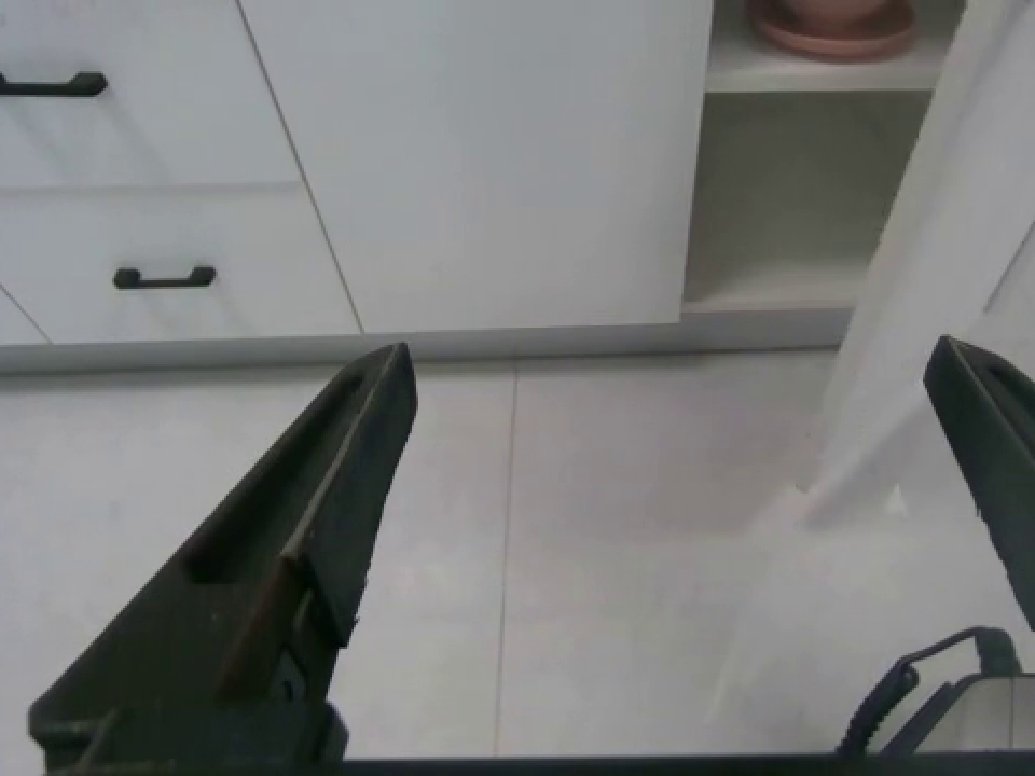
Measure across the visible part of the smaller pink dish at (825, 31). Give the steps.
Physical size ≈ 15.4 cm
Edge pixels: (757, 31), (913, 31)
Size in pixels = 913 - 757 = 156 px
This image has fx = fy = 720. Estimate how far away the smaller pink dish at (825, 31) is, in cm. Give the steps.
Distance from the camera = focal length * physical size / size in pixels = 720 * 15.4 / 156 = 71.1 cm
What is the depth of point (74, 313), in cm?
81.6
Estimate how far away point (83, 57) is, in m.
0.592
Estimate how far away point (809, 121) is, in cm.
115.9
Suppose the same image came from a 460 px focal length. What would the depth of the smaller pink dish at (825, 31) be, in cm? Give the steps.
Distance from the camera = focal length * physical size / size in pixels = 460 * 15.4 / 156 = 45.4 cm
